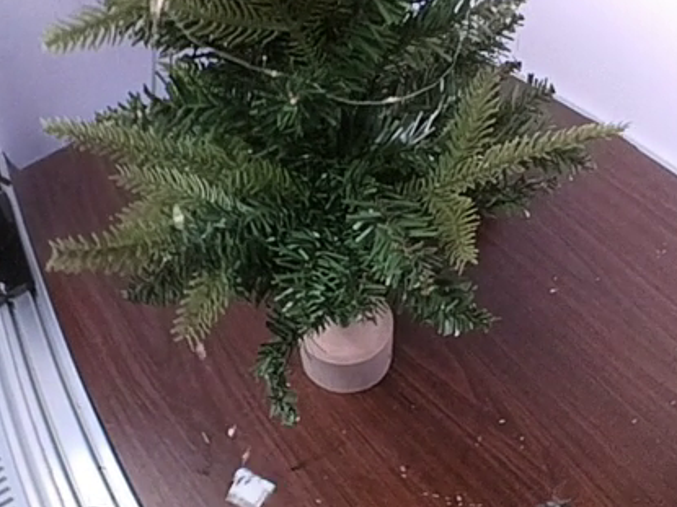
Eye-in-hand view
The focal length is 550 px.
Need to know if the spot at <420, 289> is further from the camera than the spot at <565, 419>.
No.

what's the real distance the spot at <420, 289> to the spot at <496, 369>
27.7 cm.

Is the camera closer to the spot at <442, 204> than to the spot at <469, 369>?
Yes.

